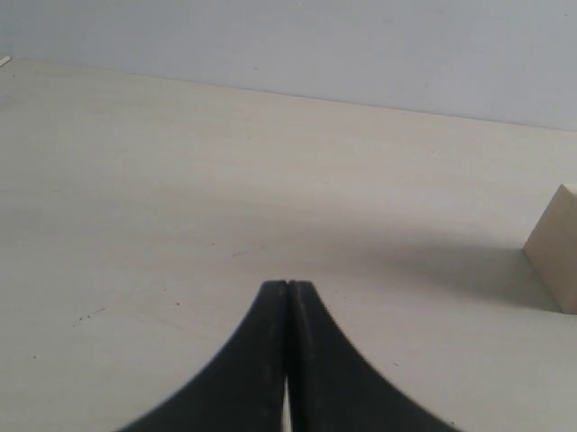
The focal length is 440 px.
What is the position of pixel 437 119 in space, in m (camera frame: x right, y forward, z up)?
(0.227, 0.675, 0.116)

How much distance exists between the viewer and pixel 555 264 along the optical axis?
0.393 meters

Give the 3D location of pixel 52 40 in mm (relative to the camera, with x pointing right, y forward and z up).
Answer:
(-324, 618, 214)

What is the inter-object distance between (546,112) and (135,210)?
623mm

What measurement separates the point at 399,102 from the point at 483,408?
0.477 metres

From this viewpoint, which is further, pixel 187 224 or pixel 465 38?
pixel 465 38

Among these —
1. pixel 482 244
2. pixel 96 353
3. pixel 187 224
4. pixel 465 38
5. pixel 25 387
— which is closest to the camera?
pixel 25 387

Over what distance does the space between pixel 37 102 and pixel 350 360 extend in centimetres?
57.7

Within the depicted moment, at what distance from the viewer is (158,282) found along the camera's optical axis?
1.121 ft

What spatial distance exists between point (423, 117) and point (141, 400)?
1.825 ft

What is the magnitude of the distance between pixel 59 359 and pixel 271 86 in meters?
0.479

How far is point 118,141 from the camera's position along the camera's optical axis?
49.6cm

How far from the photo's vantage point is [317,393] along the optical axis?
0.068m

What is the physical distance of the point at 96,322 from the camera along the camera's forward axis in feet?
1.005

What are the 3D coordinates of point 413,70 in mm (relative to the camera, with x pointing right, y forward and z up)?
(183, 647, 182)

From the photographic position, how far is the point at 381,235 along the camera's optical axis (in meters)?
0.429

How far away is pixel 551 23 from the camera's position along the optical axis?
0.607 m

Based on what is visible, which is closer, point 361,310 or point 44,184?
point 361,310

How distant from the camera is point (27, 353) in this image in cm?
28.1

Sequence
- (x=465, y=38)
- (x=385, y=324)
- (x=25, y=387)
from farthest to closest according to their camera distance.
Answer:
(x=465, y=38) > (x=385, y=324) > (x=25, y=387)

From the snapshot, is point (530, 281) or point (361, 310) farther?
point (530, 281)

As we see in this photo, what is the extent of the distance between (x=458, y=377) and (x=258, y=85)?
0.482 m

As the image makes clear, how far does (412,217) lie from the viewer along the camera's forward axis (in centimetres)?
46.1
